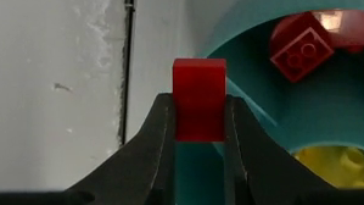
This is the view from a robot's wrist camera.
[INFO] the red brick at 200,90 width (mm): 15
[INFO] 3D dist the red wedge at 348,32 to the red brick at 200,90 (mm): 98
[INFO] camera-to-red brick at 200,90 distance (mm): 141
[INFO] distance from camera to the red wedge at 348,32 (mm): 213
[INFO] length estimate for the red brick at 200,90 (mm): 25
